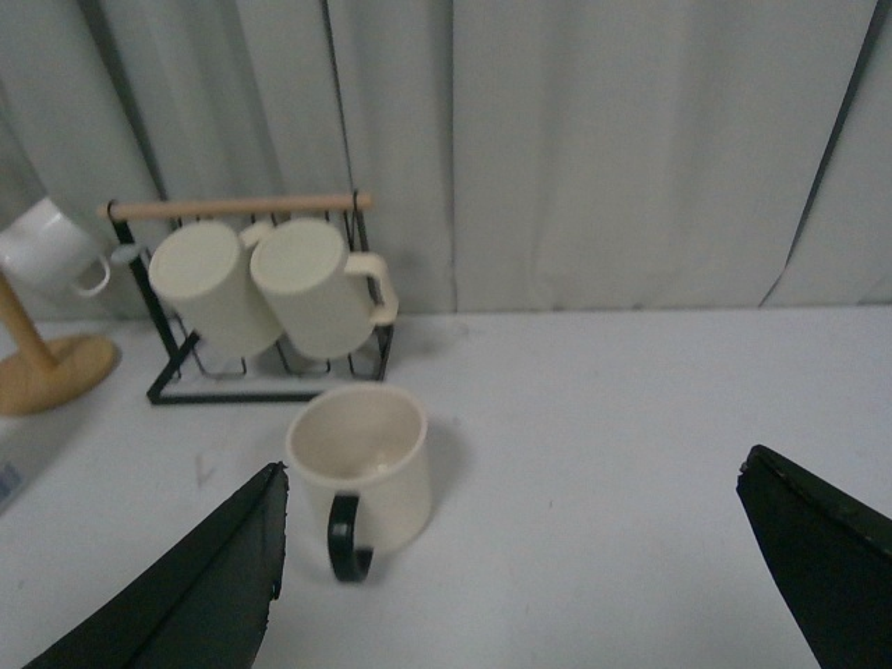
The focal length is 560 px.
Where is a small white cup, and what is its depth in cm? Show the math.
Pixel: (354, 446)
Endpoints: (338, 389), (401, 545)
Size in pixels = √((401 − 338)² + (545 − 389)²) = 168 px
True size ≈ 12.0 cm
Distance = focal length × true size / size in pixels = 560 × 12.0 / 168 = 40.0 cm
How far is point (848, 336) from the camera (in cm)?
56.8
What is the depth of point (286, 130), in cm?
49.3
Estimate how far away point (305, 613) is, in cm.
35.8
